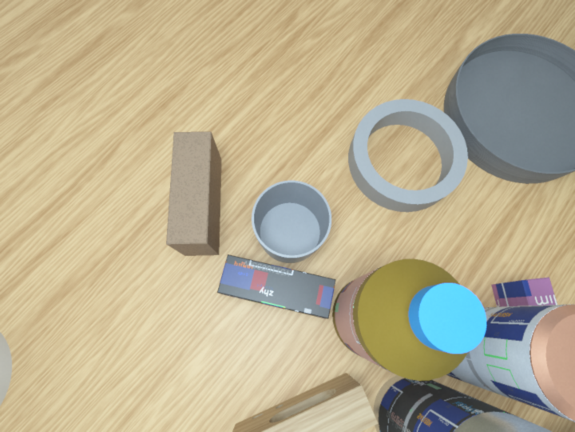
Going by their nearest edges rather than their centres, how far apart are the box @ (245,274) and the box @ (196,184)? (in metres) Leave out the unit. 0.012
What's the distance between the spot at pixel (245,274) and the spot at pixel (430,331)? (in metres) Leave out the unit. 0.152
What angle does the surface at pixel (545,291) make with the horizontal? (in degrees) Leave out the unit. 0
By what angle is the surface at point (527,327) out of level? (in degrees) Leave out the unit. 90
